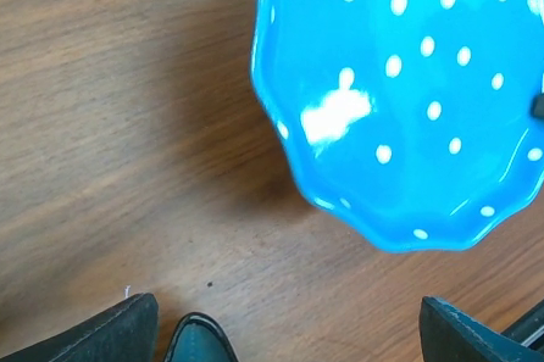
Is the pointing axis of your fingers within 26 mm of the blue dotted plate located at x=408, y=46? Write 1 for yes and 0 for no. 0
Robot, how far forward along the gripper's axis is the blue dotted plate from your fingertips? (Unit: millimetres) Tell me briefly. Close to 135 mm.
